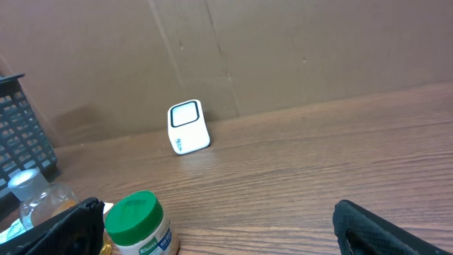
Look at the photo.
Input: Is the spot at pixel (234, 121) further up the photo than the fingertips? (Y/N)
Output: Y
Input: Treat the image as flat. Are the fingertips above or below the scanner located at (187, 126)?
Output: below
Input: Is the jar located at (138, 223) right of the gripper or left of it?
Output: left
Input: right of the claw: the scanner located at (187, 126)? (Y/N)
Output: N
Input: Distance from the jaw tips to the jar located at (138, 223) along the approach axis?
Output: around 11.5 centimeters
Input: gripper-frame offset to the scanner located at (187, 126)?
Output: left: 8.8 centimeters, down: 15.0 centimeters, forward: 41.1 centimeters
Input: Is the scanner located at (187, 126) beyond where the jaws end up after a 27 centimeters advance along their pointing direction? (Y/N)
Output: Y
